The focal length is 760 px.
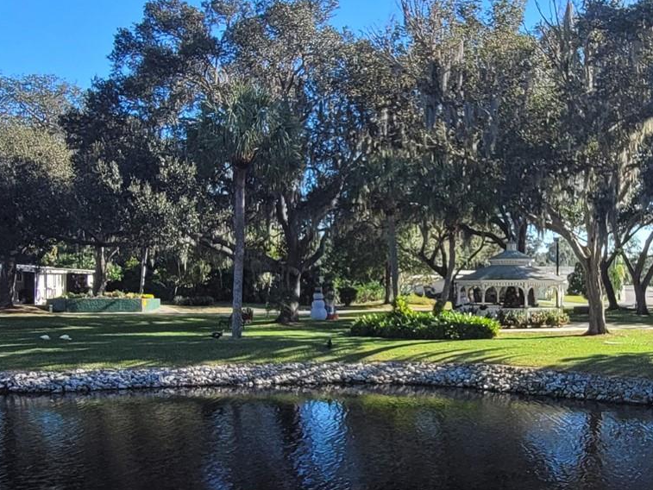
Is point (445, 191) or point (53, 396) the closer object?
point (53, 396)

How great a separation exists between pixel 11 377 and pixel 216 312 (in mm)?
18980

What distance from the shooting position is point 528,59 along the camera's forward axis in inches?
1005

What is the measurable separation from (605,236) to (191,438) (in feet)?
58.5

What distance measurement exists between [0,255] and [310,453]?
27.7 metres

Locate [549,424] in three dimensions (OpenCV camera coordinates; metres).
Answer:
(4.67, 3.78, 15.22)

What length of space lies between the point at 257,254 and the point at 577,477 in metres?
25.5

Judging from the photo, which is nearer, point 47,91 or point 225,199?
point 225,199

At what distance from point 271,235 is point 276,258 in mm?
1335

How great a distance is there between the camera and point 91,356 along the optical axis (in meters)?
23.5

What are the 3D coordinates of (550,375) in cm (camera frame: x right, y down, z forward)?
(596, 348, 1934)

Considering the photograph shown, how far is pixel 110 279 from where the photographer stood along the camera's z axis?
5459cm

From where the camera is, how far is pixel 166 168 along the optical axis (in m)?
30.7

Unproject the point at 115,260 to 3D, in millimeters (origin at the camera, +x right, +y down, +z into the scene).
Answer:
(-14088, 1184, 54668)

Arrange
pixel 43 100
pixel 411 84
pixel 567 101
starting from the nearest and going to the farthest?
pixel 567 101, pixel 411 84, pixel 43 100

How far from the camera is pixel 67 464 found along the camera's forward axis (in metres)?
13.3

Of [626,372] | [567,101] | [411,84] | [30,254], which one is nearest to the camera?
[626,372]

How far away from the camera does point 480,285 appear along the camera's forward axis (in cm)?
3146

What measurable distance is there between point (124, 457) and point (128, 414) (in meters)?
4.18

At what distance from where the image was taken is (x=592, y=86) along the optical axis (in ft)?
76.7

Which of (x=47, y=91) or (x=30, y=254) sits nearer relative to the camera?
(x=30, y=254)

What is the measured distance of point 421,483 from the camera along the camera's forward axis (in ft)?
36.8

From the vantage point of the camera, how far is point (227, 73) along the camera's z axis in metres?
32.5
